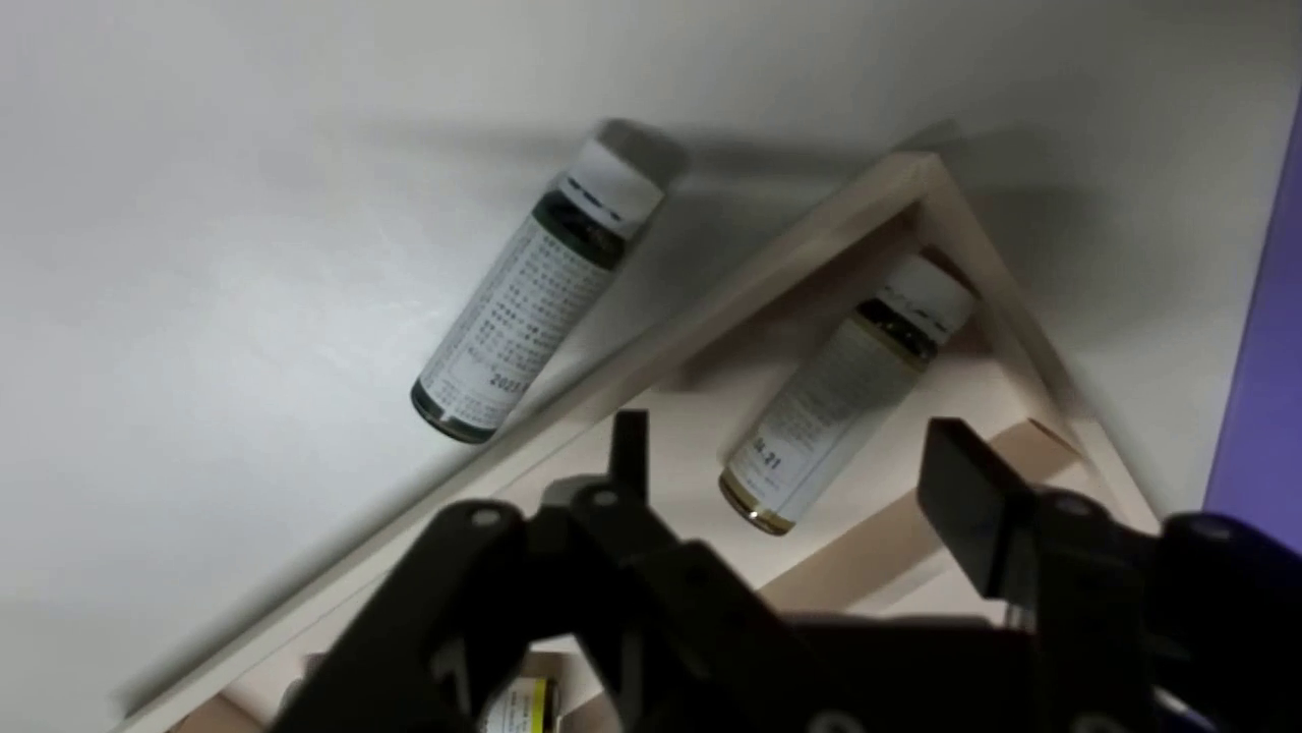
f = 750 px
Q1. Across, is the white-capped bottle located at (x=838, y=398) bigger than 5 centimeters? Return a boolean.
A1. false

Q2. So how far away from us is the white-capped bottle located at (x=838, y=398) in this picture?
A2. 18.3 centimeters

Q3. How long do you think the white-capped bottle located at (x=838, y=398) is?
A3. 7.8 centimeters

